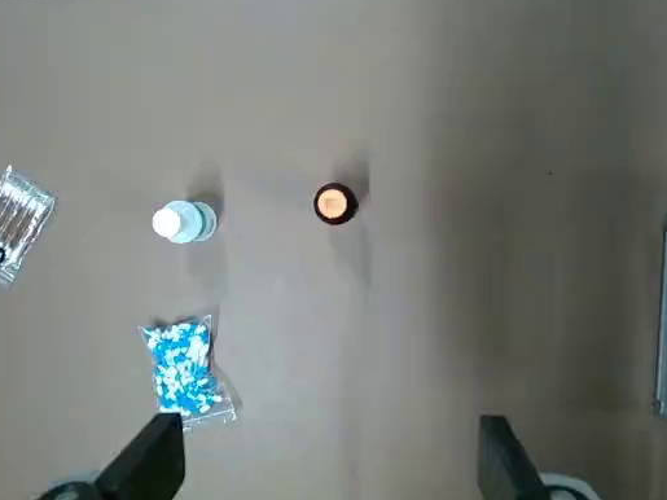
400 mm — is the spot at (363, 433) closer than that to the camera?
nope
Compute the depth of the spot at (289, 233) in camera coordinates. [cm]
about 61.3 cm
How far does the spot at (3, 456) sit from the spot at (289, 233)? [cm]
about 47.2 cm
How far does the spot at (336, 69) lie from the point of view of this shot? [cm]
about 59.5 cm
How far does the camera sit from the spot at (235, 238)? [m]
about 0.619 m
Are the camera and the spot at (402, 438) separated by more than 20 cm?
yep
